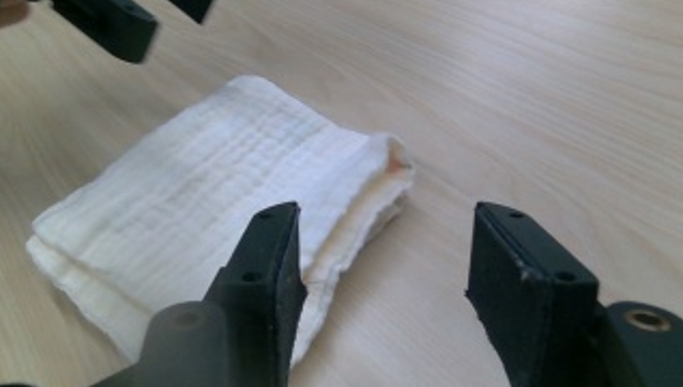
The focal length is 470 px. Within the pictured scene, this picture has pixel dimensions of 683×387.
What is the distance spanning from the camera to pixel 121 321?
195 mm

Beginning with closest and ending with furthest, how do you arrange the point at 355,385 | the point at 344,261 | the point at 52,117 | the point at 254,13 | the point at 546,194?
1. the point at 355,385
2. the point at 344,261
3. the point at 546,194
4. the point at 52,117
5. the point at 254,13

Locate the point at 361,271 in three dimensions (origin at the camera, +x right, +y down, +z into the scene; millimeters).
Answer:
(9, 35, 206)

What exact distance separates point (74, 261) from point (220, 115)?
0.324ft

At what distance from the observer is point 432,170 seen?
24.0 centimetres

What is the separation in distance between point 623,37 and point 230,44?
10.60 inches

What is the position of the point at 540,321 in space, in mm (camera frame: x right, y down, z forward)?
(31, 20, 71)

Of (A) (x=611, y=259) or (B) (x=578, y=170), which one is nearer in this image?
(A) (x=611, y=259)

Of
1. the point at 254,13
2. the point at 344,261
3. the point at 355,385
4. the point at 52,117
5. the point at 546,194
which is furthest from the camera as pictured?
the point at 254,13

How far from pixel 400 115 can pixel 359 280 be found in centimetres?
11.3

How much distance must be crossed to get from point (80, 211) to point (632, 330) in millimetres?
219

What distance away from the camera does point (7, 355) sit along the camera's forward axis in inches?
8.08

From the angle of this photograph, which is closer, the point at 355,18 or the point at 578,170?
the point at 578,170

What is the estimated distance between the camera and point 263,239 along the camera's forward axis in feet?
0.280

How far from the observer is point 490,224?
9.0cm

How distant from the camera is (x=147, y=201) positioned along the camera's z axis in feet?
0.706

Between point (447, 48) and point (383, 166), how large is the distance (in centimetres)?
13.4

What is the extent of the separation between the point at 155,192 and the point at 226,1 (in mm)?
253

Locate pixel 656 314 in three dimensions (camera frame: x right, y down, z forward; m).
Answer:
(0.046, 0.018, 0.066)

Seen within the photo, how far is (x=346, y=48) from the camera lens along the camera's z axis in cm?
32.9

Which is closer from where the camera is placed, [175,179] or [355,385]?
[355,385]

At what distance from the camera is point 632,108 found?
251 mm

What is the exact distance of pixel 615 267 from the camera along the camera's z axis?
19.0 centimetres
